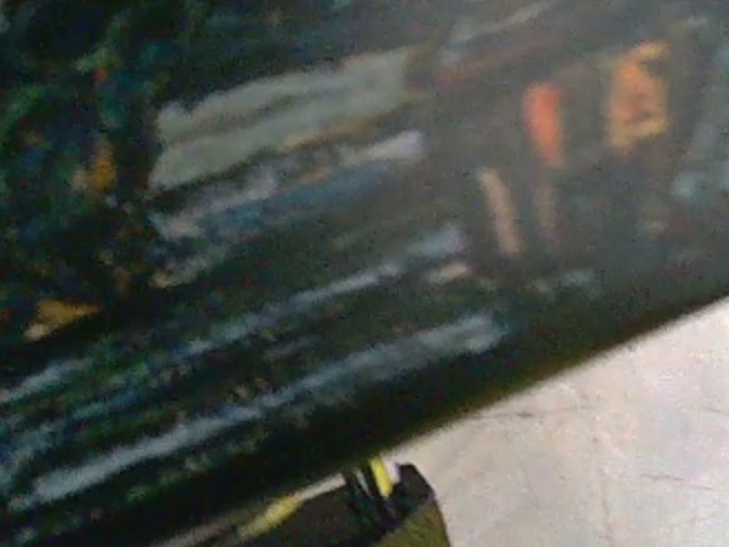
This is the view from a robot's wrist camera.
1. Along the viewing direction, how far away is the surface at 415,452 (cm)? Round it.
The z-distance from the camera to the surface at 415,452 is 16 cm.
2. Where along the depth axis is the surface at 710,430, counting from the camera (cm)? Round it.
As far as I can tell, the surface at 710,430 is 18 cm from the camera.
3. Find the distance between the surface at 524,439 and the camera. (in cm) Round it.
The camera sees the surface at 524,439 at a depth of 16 cm.
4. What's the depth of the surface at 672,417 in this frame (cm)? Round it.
The z-distance from the camera to the surface at 672,417 is 17 cm.
